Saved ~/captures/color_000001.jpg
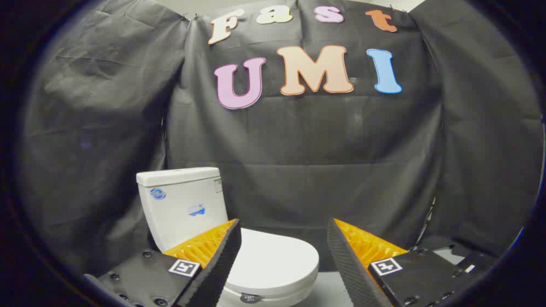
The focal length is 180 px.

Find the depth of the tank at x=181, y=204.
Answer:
Its depth is about 22.2 inches.
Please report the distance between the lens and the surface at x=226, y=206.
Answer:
Roughly 36.0 inches.
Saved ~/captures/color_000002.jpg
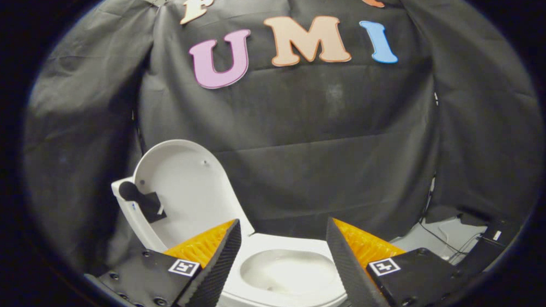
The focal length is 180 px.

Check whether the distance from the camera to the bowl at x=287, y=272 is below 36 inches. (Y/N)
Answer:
Y
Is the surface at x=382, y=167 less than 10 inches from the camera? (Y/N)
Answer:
N
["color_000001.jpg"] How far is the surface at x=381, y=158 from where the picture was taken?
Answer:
Roughly 30.7 inches from the viewpoint.
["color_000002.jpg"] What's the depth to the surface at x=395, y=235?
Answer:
The camera is 27.4 inches from the surface at x=395, y=235.
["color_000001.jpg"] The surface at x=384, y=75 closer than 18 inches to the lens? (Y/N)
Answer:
N
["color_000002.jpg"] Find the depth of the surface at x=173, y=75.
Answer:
Estimated at 28.3 inches.
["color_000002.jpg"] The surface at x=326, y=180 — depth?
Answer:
Estimated at 29.6 inches.
